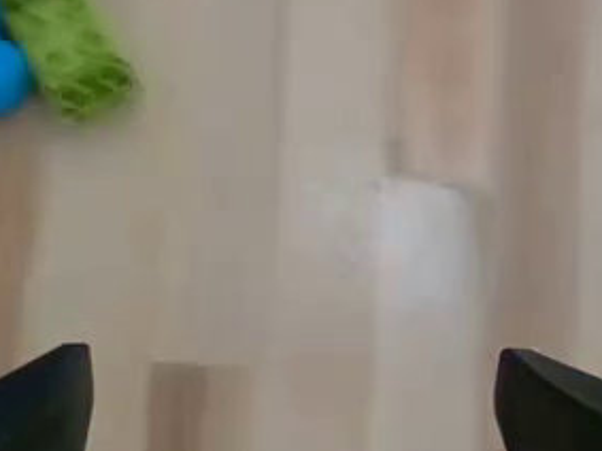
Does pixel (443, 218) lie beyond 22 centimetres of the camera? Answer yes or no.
yes

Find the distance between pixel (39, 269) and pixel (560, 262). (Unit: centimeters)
21

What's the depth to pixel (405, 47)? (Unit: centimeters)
30

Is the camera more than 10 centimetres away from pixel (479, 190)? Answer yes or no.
yes

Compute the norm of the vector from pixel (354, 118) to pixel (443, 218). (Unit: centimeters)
6

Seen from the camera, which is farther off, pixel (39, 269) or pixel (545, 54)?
pixel (545, 54)

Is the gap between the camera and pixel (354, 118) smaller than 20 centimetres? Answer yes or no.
no

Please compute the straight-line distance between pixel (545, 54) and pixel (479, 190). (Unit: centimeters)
7

